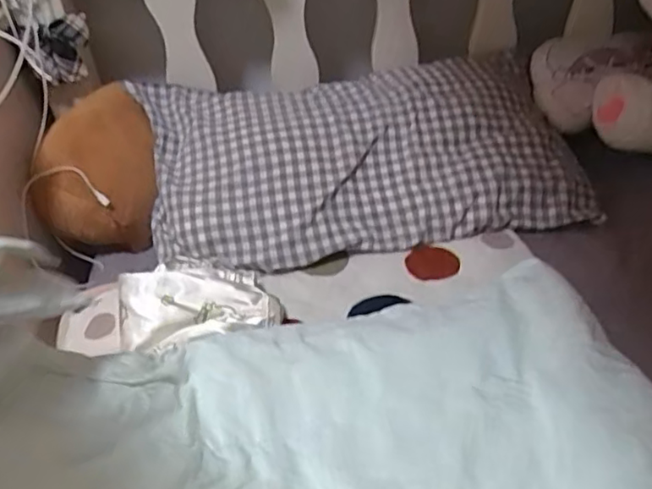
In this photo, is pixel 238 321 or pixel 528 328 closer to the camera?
pixel 528 328

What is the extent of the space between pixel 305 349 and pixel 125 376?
0.660 feet

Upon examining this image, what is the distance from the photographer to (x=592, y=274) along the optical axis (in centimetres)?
87.1

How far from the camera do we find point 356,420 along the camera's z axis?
2.106 feet

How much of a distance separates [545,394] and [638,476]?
0.377ft

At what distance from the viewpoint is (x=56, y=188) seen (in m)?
0.910

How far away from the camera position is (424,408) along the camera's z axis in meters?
0.637

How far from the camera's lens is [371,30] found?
1.181 m

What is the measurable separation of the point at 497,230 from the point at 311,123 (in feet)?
1.112

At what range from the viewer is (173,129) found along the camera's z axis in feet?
3.329

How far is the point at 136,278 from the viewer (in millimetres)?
827

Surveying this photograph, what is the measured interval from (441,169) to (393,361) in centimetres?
38.3

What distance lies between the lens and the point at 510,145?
3.145ft

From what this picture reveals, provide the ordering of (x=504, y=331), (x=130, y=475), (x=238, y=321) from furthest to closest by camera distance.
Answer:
(x=238, y=321) → (x=504, y=331) → (x=130, y=475)

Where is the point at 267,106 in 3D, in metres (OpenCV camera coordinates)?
(-0.097, -0.231, 0.995)

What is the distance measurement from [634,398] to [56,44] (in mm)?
969

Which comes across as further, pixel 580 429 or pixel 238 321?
pixel 238 321

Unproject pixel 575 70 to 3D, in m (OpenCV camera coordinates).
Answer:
(0.449, -0.313, 1.074)

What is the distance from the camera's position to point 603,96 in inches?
39.22

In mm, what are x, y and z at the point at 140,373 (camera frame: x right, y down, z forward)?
(-202, 141, 660)

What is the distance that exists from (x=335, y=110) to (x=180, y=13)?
12.59 inches

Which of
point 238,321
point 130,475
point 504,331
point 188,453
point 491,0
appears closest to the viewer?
point 130,475

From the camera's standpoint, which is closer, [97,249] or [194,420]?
[194,420]
